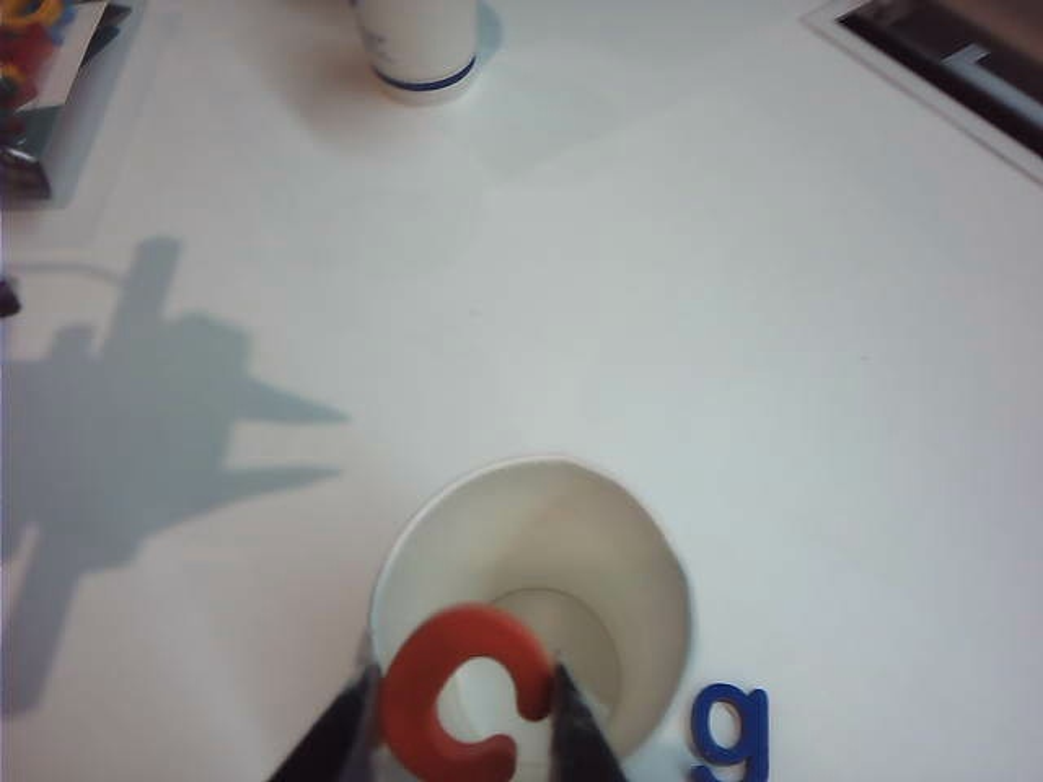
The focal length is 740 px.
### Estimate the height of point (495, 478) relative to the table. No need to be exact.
About 8 centimetres

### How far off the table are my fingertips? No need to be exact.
About 15 centimetres

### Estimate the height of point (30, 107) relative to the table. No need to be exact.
About 3 centimetres

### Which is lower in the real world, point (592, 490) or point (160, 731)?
Point (160, 731)

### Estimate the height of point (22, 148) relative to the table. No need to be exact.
About 3 centimetres

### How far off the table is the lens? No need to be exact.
About 25 centimetres

